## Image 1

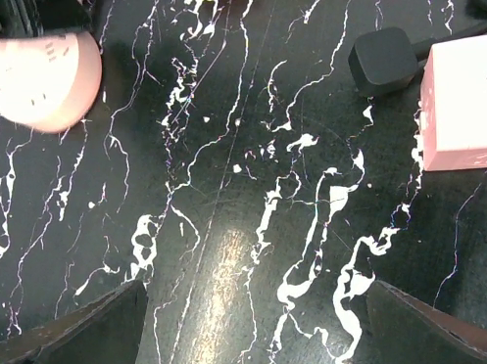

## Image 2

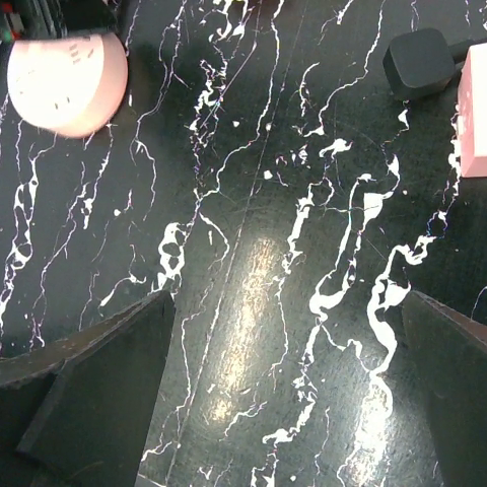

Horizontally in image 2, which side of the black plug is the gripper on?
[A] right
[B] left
B
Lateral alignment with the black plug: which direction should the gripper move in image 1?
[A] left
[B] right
B
